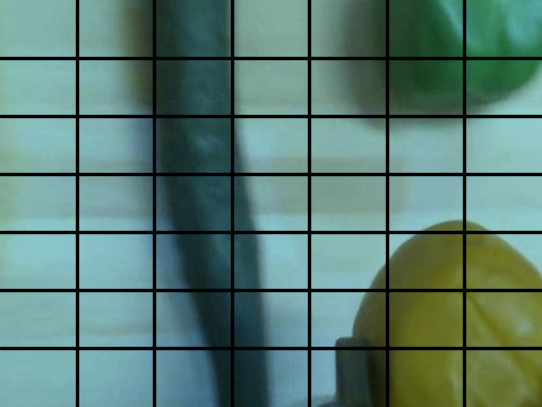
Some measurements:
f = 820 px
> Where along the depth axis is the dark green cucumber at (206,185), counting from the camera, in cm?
30.9 cm
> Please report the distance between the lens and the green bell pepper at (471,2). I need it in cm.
29.5 cm
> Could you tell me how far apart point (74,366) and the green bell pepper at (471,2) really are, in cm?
20.2 cm
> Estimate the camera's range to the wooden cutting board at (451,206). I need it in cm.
34.4 cm
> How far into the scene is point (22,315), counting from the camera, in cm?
32.3 cm
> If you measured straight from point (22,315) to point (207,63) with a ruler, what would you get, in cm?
12.0 cm
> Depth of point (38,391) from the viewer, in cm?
32.0 cm
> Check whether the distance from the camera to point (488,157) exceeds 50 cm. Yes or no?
No
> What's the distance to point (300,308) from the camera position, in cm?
33.3 cm
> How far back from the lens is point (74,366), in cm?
32.2 cm
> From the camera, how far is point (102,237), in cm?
32.8 cm
